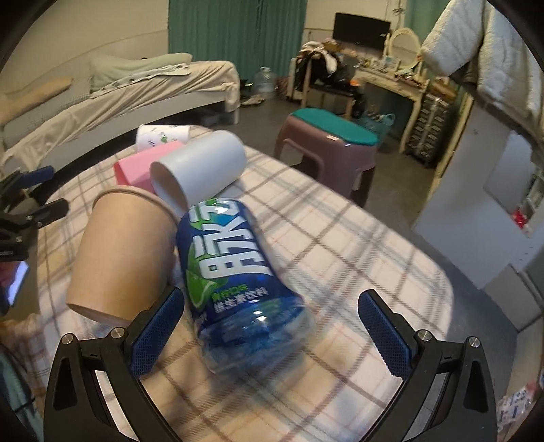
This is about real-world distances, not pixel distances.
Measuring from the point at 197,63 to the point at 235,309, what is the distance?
6.200 ft

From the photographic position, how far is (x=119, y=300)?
0.294 ft

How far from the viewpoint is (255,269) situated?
109mm

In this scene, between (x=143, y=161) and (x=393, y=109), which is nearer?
(x=143, y=161)

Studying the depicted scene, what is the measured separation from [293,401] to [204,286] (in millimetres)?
103

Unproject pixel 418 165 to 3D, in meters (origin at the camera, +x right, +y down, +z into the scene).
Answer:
(1.396, -0.596, 1.578)

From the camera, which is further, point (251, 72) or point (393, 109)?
point (251, 72)

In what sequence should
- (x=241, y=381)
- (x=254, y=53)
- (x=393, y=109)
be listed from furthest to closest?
(x=254, y=53) → (x=393, y=109) → (x=241, y=381)

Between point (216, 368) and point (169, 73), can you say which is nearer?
point (216, 368)

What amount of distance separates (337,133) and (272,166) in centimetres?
37.0

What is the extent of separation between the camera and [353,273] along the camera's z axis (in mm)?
184

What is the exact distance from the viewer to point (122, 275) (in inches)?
3.81

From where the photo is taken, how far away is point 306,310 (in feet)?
0.34

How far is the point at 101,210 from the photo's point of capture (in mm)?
109

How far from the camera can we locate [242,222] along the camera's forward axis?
0.13 metres

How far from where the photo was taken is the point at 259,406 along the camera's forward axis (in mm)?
105

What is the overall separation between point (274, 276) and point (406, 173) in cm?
178.7

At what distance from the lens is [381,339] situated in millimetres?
75

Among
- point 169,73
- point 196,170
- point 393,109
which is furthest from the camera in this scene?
point 393,109

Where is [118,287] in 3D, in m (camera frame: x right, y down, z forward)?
(-0.087, 0.034, 0.092)

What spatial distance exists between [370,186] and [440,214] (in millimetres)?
489

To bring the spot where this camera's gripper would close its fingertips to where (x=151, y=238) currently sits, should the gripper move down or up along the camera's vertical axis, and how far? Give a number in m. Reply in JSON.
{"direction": "up", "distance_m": 0.030}

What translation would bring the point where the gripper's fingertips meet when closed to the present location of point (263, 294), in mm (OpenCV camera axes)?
(-5, -5, -32)

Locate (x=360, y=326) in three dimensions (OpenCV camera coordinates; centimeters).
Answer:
(7.3, 8.2, 14.9)

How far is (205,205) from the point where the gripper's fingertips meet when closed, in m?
0.07

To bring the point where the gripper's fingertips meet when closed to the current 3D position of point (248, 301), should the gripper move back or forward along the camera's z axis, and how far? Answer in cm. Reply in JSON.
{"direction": "back", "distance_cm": 3.6}

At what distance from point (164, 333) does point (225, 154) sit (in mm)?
187
